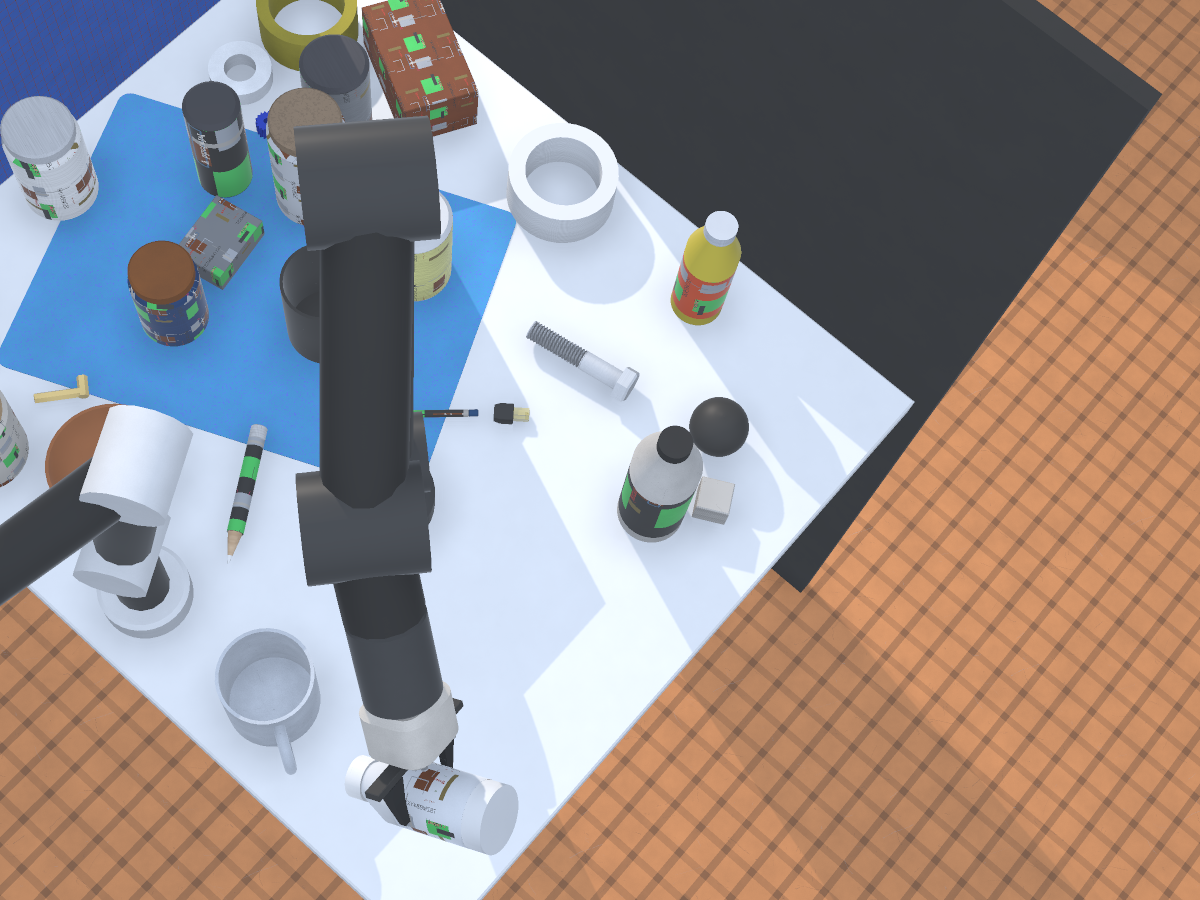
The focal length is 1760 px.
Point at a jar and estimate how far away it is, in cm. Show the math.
Location: (167, 293)
Edge pixels: (134, 304), (201, 282)
Apparent size = sqrt((201 - 134)**2 + (304 - 282)**2) = 71 px
True size ~ 6.3 cm
Depth = focal length * true size / apparent size = 1760 * 6.3 / 71 = 156.2 cm
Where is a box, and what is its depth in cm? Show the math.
Location: (222, 240)
Edge pixels: (195, 222), (245, 259)
Apparent size = sqrt((245 - 195)**2 + (259 - 222)**2) = 62 px
True size ~ 6.0 cm
Depth = focal length * true size / apparent size = 1760 * 6.0 / 62 = 170.3 cm
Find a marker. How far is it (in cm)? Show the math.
Location: (245, 487)
Edge pixels: (228, 563), (259, 425)
Apparent size = sqrt((259 - 228)**2 + (563 - 425)**2) = 141 px
True size ~ 13.4 cm
Depth = focal length * true size / apparent size = 1760 * 13.4 / 141 = 167.3 cm
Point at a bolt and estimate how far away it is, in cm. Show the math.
Location: (585, 361)
Edge pixels: (526, 335), (632, 388)
Apparent size = sqrt((632 - 526)**2 + (388 - 335)**2) = 119 px
True size ~ 11.6 cm
Depth = focal length * true size / apparent size = 1760 * 11.6 / 119 = 171.6 cm
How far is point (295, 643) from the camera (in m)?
1.497
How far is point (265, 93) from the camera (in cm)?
177.7
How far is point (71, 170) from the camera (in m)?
1.636
